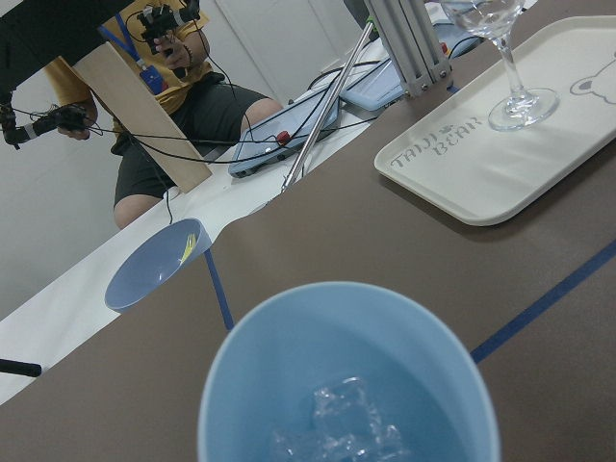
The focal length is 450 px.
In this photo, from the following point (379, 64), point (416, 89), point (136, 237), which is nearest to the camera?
point (416, 89)

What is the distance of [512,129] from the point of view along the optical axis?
45.7 centimetres

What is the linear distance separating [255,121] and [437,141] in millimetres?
857

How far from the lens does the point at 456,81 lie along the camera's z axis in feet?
1.96

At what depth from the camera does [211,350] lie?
461 millimetres

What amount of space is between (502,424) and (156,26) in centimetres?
119.7

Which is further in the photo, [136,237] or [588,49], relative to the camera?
[136,237]

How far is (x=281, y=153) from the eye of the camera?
3.205 feet

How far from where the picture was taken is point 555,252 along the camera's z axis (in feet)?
1.07

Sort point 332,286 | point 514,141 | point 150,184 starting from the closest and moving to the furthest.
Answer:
point 332,286
point 514,141
point 150,184

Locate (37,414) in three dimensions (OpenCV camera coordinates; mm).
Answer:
(-341, 227, 560)

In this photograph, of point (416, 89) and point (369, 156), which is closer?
point (369, 156)

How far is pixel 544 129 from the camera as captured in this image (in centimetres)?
43.0

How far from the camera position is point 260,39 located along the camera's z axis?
2.32 metres

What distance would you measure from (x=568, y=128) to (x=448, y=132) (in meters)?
0.13

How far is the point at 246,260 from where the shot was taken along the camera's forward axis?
55.4cm

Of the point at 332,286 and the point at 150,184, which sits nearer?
the point at 332,286

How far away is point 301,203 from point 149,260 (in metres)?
0.35

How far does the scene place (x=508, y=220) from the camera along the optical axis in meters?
0.37

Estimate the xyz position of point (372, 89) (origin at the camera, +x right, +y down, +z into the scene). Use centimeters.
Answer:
(13.6, -30.6, 94.7)

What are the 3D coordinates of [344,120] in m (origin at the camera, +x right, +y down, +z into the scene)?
(0.076, -0.242, 0.962)

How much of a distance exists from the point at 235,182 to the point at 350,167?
0.52 metres

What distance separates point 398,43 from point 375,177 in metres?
0.19
